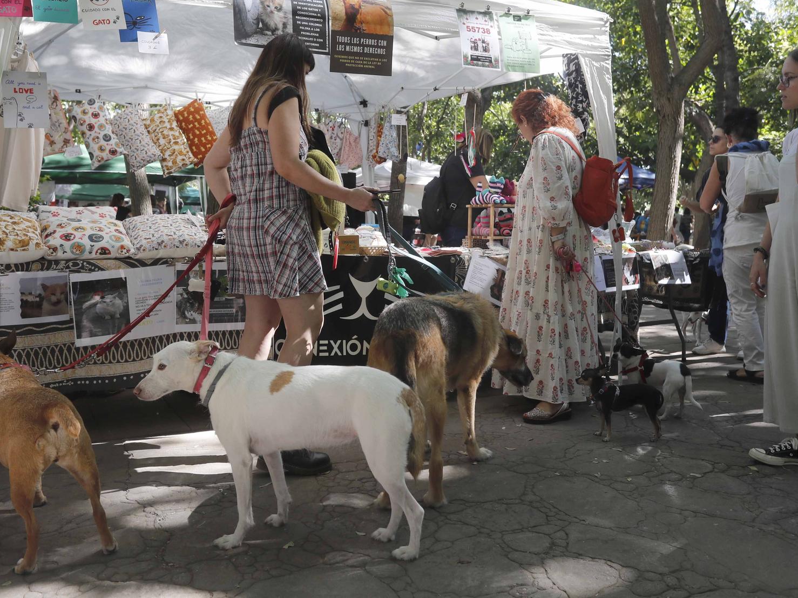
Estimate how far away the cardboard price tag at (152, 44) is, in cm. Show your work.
Endpoints: (137, 42), (168, 42)
True size ~ 18.5 cm
Size in the image = 168 - 137 = 31 px
Focal length ~ 710 px
Depth = focal length * true size / size in the image = 710 * 18.5 / 31 = 423.7 cm
